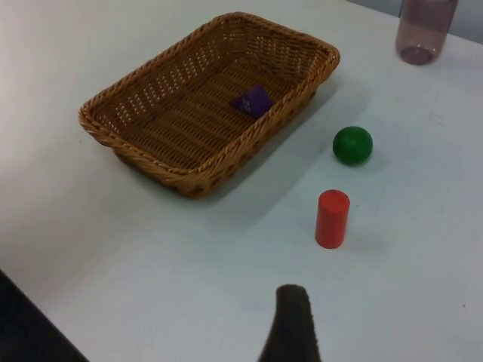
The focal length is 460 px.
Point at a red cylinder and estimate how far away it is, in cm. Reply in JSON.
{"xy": [332, 219], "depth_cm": 42.3}
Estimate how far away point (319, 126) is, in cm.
58.3
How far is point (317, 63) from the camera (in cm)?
60.0
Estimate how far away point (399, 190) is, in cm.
50.8
